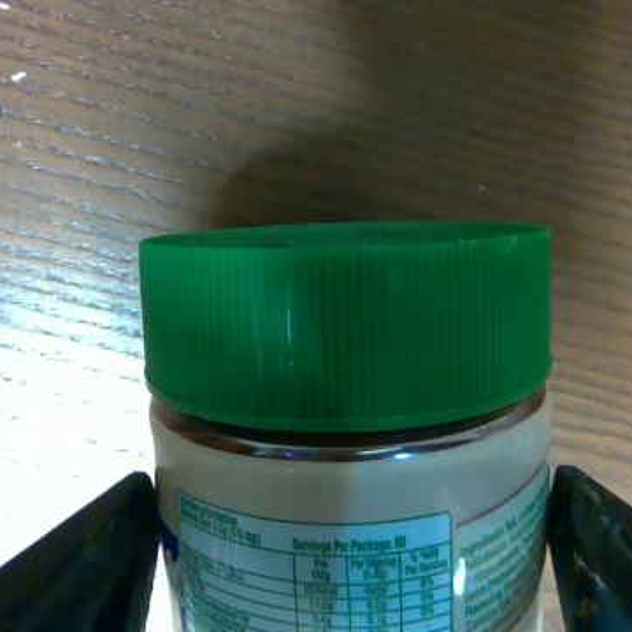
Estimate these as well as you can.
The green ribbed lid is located 4.2cm from the end effector's fingertips.
